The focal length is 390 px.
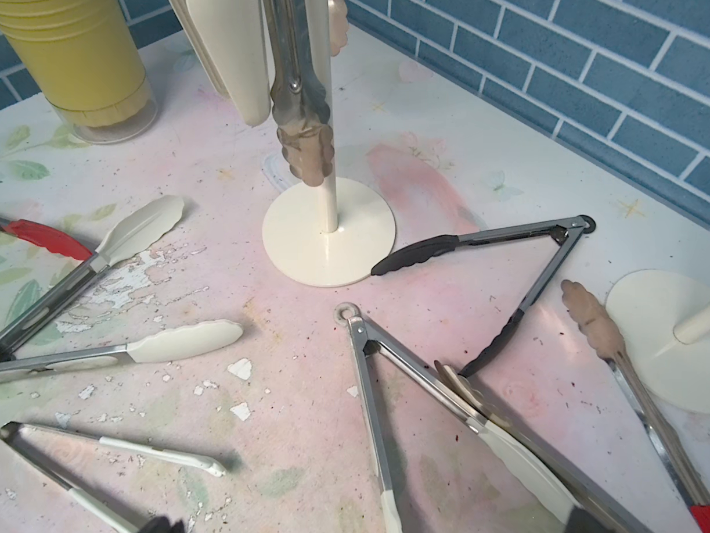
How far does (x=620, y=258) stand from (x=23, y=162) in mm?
685

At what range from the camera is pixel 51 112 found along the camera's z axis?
529 millimetres

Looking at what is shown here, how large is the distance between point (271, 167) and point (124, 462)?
1.067 feet

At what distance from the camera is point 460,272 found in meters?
0.41

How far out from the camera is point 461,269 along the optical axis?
1.338 feet

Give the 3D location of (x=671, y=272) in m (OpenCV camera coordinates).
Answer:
(0.334, 0.007, 0.411)

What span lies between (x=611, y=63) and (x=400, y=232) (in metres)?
0.30

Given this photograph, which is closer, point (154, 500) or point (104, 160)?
point (154, 500)

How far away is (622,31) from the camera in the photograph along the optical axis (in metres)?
0.45

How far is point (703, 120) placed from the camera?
429mm

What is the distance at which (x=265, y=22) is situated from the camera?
22.7 cm

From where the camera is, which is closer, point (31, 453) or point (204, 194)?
point (31, 453)

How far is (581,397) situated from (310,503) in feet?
0.81

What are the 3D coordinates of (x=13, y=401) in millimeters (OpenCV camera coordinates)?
(-285, 106, 321)

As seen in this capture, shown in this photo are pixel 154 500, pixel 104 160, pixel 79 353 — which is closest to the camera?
pixel 154 500

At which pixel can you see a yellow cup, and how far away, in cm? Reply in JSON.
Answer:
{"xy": [61, 22], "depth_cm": 39.6}

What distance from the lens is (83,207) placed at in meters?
0.44

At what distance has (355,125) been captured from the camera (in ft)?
1.74
